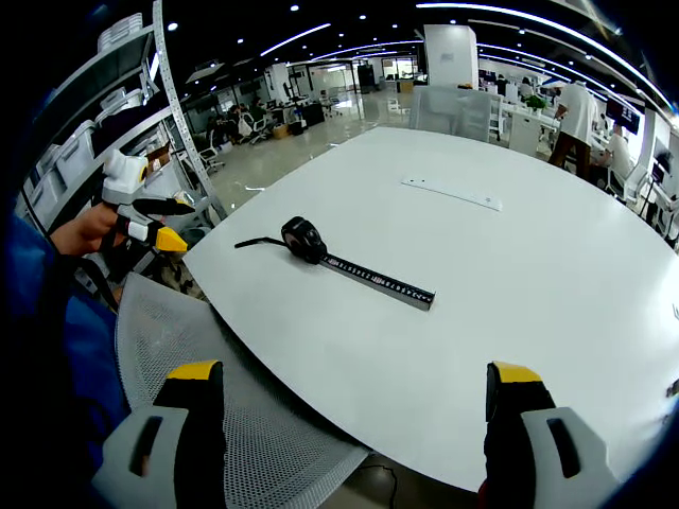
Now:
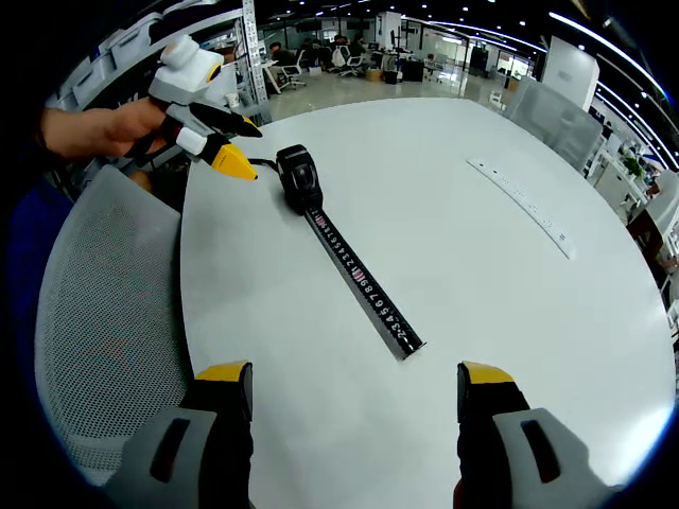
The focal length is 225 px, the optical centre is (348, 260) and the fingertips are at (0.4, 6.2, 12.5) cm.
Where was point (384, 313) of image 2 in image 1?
[404, 291]
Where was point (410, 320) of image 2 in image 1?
[419, 289]
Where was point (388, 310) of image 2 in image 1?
[405, 288]
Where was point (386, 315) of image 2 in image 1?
[406, 291]
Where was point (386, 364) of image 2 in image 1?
[418, 317]
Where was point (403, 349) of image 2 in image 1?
[426, 303]
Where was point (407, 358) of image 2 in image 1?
[430, 307]
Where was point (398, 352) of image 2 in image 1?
[424, 307]
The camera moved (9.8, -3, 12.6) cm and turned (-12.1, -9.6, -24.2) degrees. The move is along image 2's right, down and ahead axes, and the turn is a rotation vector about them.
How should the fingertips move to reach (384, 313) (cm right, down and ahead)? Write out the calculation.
In image 1: (404, 291)
Lens distortion: small
Corrected for the turn = (404, 291) rotated by (12.1, 9.6, 24.2) degrees = (435, 274)
Parallax in x = 435 − 384 = 51 px
Pixels from centre = 435 − 348 = 87 px
Depth = (focal length × move right − pixels from centre × move ahead) / parallax = (225 × 9.8 − 87 × 12.6) / 51 = (2205 − 1096.2) / 51 = 1108.8 / 51 = 21.7 cm
Right of the camera ≈ 3.6 cm
Down from the camera ≈ 5.3 cm
Offset = (right, down, depth) − fingertips = (3.6, 5.3, 21.7) − (0.4, 6.2, 12.5) = (3.2, -0.9, 9.2) cm
Between the fingers? no
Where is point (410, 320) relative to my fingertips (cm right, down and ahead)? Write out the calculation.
In image 1: (419, 289)
Lens distortion: small
Corrected for the turn = (419, 289) rotated by (12.1, 9.6, 24.2) degrees = (451, 279)
Parallax in x = 451 − 410 = 41 px
Pixels from centre = 451 − 348 = 103 px
Depth = (focal length × move right − pixels from centre × move ahead) / parallax = (225 × 9.8 − 103 × 12.6) / 41 = (2205 − 1297.8) / 41 = 907.2 / 41 = 22.1 cm
Right of the camera ≈ 6.3 cm
Down from the camera ≈ 6.2 cm
Offset = (right, down, depth) − fingertips = (6.3, 6.2, 22.1) − (0.4, 6.2, 12.5) = (5.9, 0.0, 9.6) cm
Between the fingers? no
